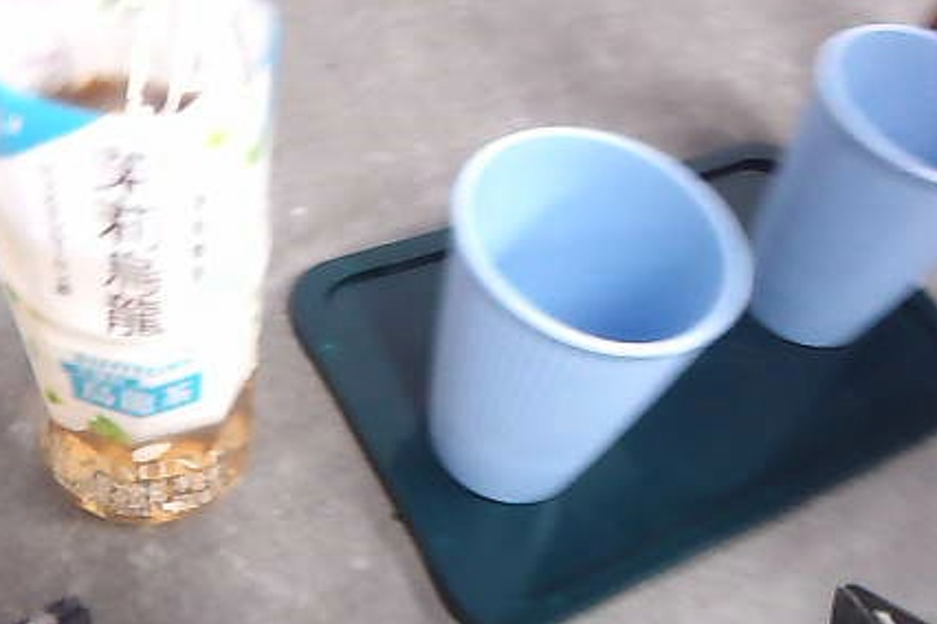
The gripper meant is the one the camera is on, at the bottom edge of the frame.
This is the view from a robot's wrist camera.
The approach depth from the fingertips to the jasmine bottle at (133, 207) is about 0.10 m.
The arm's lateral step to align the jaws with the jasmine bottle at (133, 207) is 0.07 m to the left.
